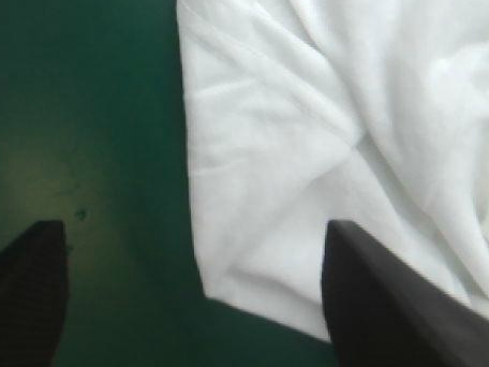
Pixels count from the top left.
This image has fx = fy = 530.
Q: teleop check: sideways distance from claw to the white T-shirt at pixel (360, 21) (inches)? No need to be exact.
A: right: 2 inches
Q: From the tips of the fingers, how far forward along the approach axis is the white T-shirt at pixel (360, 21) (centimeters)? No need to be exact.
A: about 6 centimeters
